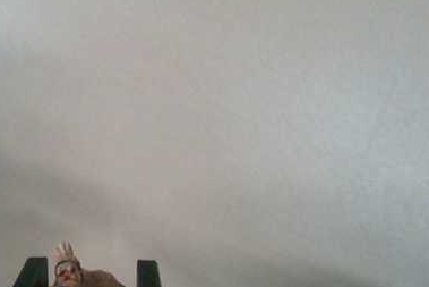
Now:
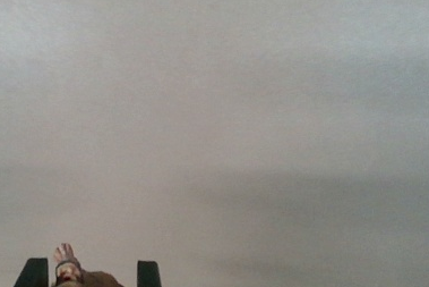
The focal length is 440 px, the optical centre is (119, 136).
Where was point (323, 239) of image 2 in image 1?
[54, 179]
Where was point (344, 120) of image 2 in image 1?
[116, 47]
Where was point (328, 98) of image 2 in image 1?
[106, 14]
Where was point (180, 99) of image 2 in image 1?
out of view
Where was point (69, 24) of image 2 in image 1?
out of view
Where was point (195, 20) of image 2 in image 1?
out of view
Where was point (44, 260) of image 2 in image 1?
on the gripper
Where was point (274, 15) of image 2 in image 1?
out of view
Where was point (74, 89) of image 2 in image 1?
out of view
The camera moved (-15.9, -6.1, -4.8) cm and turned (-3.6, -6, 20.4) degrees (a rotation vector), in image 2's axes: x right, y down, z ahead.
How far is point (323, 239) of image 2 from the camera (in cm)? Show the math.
In image 1: (54, 179)
Lens distortion: small
Corrected for the turn = (54, 179) rotated by (3.6, 6, -20.4) degrees = (114, 163)
Shift in x = 114 - 323 = -209 px
Pixels from centre = 114 - 119 = -5 px
Depth = (focal length · move right - pixels from centre · move ahead) / shift = (440 · (-15.9) - (-5) · (-4.8)) / (-209) = (-6996 - 24) / (-209) = -7020 / (-209) = 33.6 cm
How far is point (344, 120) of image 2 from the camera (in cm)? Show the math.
In image 1: (116, 47)
Lens distortion: small
Corrected for the turn = (116, 47) rotated by (3.6, 6, -20.4) degrees = (125, 17)
Shift in x = 125 - 344 = -219 px
Pixels from centre = 125 - 119 = 6 px
Depth = (focal length · move right - pixels from centre · move ahead) / shift = (440 · (-15.9) - 6 · (-4.8)) / (-219) = (-6996 - (-28.8)) / (-219) = -6967.2 / (-219) = 31.8 cm
